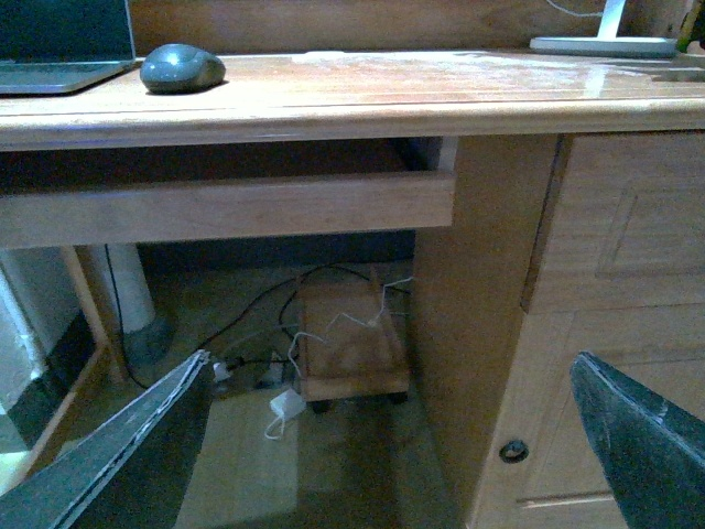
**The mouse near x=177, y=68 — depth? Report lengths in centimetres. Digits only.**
37.7

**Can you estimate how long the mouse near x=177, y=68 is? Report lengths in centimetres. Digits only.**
8.0

